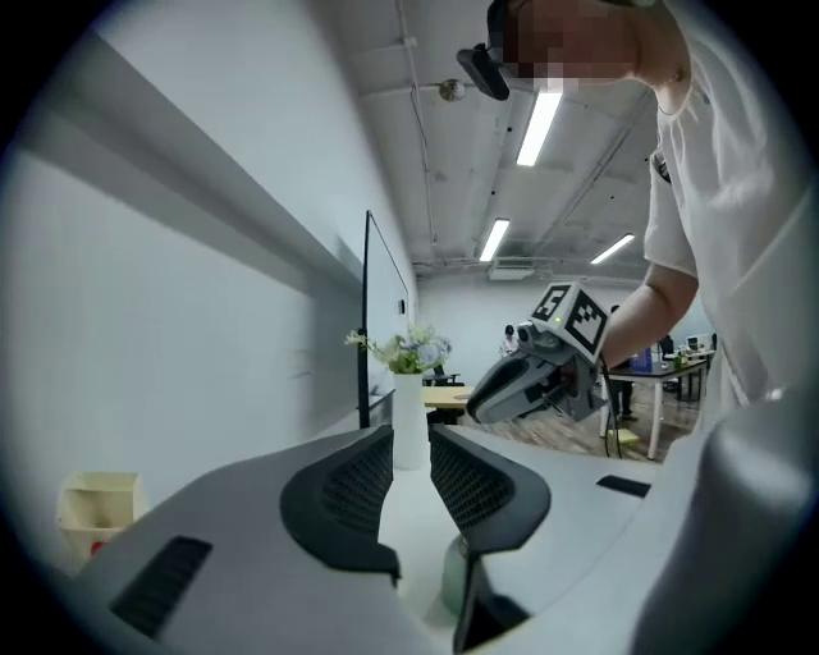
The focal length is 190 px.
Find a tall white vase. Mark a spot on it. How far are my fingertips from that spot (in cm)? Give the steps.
Where the fingertips would meet: at (423, 418), depth ≈ 11.0 cm
Tall white vase: at (411, 441), depth ≈ 42.3 cm
Forward = object depth − fingertip depth = 42.3 − 11.0 = 31.3 cm
Right of the fingertips ≈ -0.4 cm
Down from the fingertips ≈ 21.5 cm
Straight-line distance = √(forward² + right² + down²) = √(31.3² + (-0.4)² + 21.5²) = 38.0 cm
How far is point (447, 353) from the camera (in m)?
0.43
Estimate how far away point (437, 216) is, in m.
3.00
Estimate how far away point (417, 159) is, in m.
1.81
